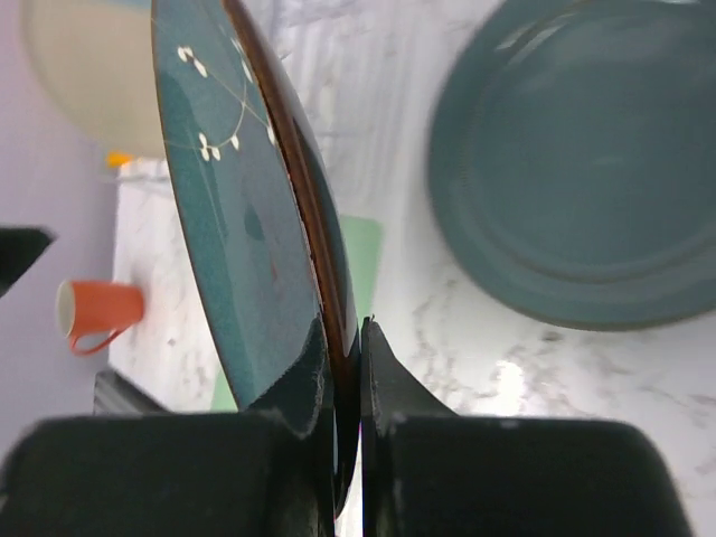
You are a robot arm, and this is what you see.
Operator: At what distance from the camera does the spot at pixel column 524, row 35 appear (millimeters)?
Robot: 292 mm
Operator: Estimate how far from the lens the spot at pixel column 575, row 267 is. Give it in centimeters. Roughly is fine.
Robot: 27 cm
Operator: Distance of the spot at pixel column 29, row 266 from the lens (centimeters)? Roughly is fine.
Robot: 30 cm
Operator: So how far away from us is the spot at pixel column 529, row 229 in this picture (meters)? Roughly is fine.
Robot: 0.29 m
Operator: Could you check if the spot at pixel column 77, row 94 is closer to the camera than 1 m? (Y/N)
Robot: Y
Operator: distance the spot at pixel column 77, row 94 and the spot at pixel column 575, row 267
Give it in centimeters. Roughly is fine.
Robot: 45 cm
